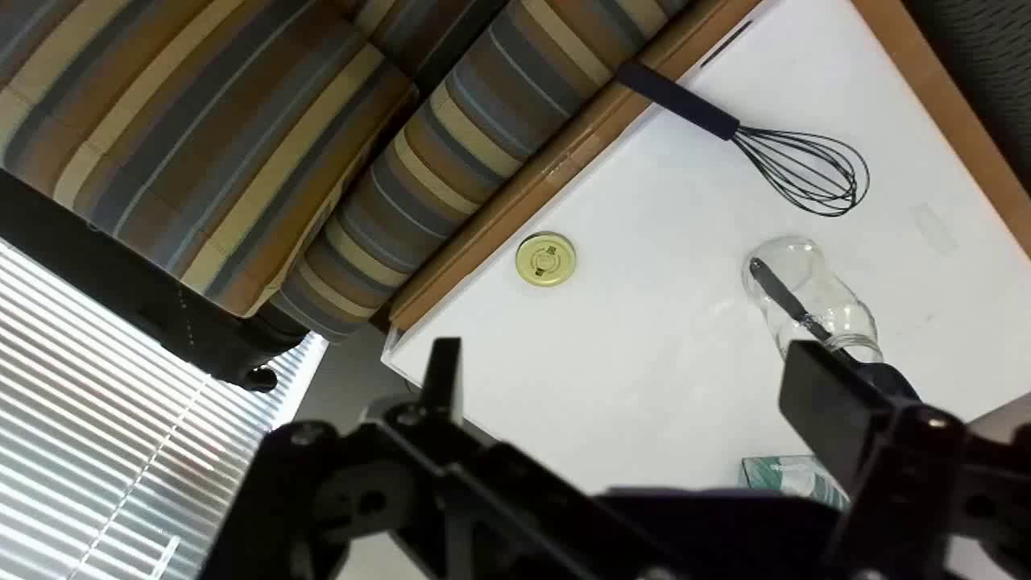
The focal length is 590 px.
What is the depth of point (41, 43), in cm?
53.4
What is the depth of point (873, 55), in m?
0.530
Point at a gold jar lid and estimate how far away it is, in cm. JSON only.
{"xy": [545, 256], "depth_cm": 65.3}
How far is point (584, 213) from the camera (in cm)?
63.1
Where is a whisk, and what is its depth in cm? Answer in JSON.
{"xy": [814, 167], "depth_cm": 59.1}
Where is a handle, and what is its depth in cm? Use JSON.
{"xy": [635, 75], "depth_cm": 54.2}
